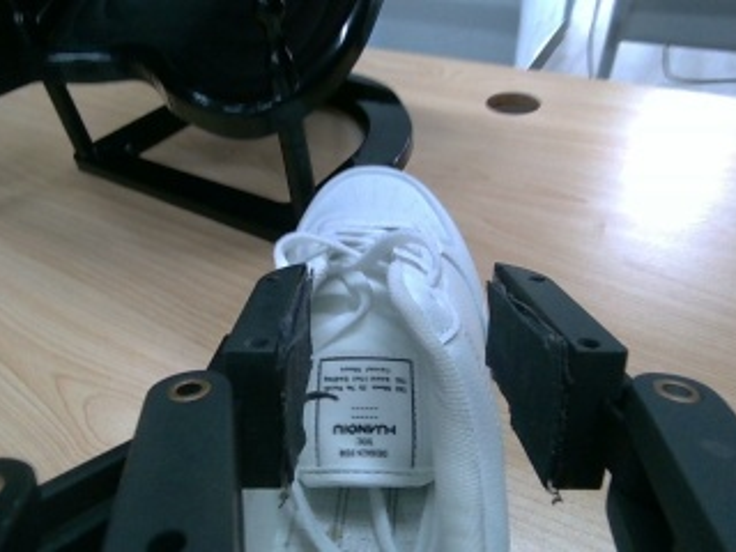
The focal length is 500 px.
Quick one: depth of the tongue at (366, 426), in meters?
0.13
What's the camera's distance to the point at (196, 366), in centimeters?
27
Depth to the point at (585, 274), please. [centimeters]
30
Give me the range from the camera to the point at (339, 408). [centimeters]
13
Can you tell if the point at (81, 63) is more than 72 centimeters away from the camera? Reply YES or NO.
NO
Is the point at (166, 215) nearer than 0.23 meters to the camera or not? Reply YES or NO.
NO
